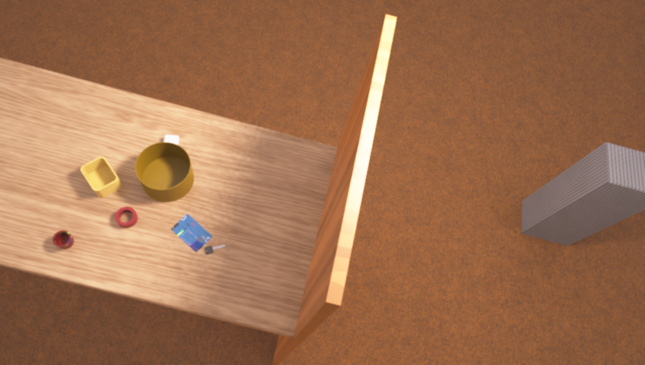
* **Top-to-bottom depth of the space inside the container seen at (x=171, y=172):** 73 mm
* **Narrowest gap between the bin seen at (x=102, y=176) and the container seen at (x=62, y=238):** 105 mm
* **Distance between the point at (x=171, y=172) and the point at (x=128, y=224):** 165 mm
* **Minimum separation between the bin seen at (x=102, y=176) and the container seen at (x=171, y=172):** 46 mm
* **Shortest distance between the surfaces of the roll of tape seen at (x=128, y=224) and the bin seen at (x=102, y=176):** 54 mm
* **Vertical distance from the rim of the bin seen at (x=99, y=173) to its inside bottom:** 41 mm
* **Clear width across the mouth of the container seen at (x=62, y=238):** 31 mm
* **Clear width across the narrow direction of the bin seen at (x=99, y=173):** 55 mm
